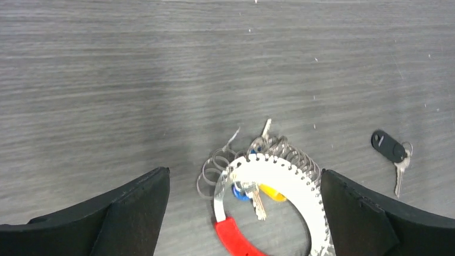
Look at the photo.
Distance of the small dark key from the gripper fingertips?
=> About 19.3cm
